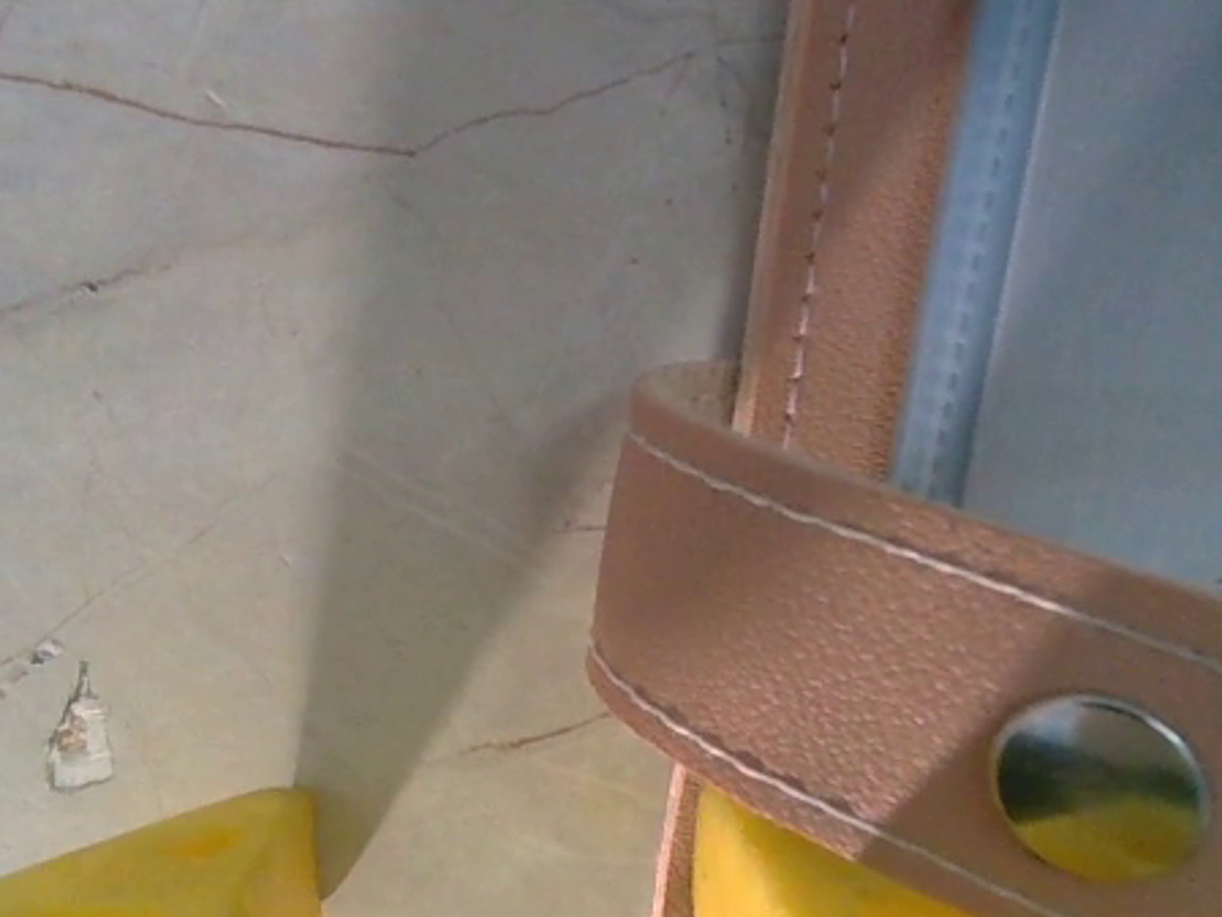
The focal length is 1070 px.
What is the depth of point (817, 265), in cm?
7.8
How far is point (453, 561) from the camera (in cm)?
8.6
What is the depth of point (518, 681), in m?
0.09
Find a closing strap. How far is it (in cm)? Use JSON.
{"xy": [826, 638], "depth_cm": 6.1}
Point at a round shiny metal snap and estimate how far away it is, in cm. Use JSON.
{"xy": [1103, 793], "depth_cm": 5.4}
